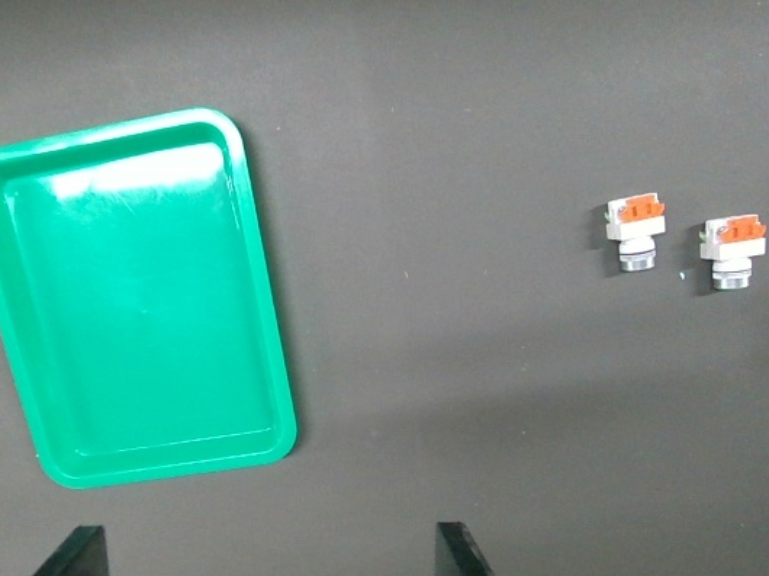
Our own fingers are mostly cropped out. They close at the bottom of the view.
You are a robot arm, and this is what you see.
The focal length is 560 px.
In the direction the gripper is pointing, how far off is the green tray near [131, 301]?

39 cm

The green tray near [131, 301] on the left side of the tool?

yes

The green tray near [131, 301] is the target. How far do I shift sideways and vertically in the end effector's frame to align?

left by 16 cm, up by 7 cm

